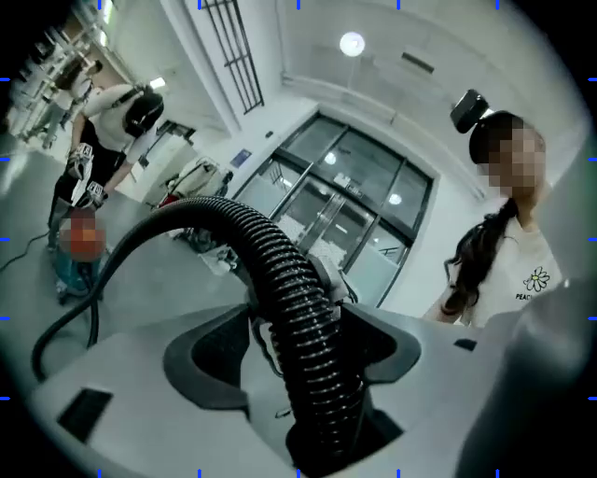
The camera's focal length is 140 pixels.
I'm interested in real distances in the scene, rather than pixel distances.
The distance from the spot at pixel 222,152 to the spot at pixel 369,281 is three hundred ninety-four centimetres.
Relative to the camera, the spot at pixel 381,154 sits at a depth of two hundred eighty-nine centimetres.
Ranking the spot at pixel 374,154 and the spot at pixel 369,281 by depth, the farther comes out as the spot at pixel 374,154.
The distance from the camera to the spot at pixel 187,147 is two hundred twenty-seven centimetres.
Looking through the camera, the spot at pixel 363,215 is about two hundred fifty-six centimetres away.
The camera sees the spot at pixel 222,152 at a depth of two hundred fifty-nine centimetres.
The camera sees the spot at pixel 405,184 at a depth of two hundred seventy-three centimetres.
